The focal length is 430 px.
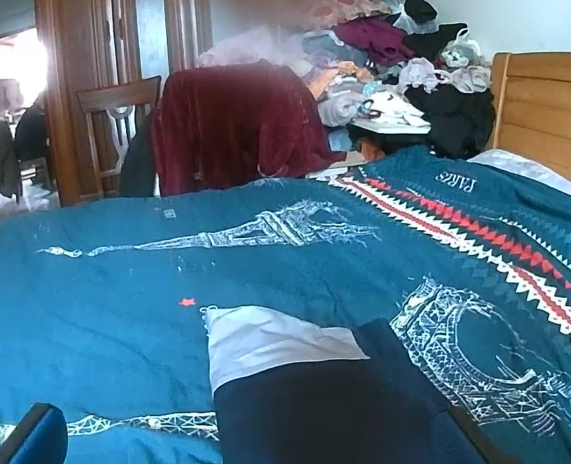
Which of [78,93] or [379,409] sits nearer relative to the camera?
[379,409]

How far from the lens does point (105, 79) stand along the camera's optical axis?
200.1 cm

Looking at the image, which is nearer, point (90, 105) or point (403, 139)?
point (403, 139)

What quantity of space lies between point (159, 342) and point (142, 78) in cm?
183.3

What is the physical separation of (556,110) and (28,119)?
446.6cm

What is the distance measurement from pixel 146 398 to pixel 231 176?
4.223 feet

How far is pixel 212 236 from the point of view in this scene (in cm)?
104.3

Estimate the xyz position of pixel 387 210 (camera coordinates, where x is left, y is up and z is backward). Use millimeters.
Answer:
(-276, 60, -1149)

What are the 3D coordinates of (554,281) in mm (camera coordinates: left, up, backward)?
(-502, -76, -689)

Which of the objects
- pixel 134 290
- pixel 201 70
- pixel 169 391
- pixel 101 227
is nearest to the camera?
pixel 169 391

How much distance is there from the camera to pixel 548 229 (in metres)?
0.78

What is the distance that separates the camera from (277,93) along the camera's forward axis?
1657mm

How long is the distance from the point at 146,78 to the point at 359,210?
1485 millimetres

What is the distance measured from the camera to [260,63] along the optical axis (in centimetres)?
166.4

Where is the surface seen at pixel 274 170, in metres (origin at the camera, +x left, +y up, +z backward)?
(0.041, 0.239, -1.652)

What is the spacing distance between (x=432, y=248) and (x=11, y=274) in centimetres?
90.8

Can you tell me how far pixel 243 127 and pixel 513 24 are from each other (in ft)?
3.88

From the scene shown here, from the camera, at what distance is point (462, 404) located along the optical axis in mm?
467

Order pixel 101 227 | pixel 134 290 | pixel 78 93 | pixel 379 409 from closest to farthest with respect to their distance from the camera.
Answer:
pixel 379 409
pixel 134 290
pixel 101 227
pixel 78 93

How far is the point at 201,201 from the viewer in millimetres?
1315

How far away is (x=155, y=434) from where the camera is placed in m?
0.43

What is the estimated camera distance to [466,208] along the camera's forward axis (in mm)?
1058

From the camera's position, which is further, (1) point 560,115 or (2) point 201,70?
(2) point 201,70
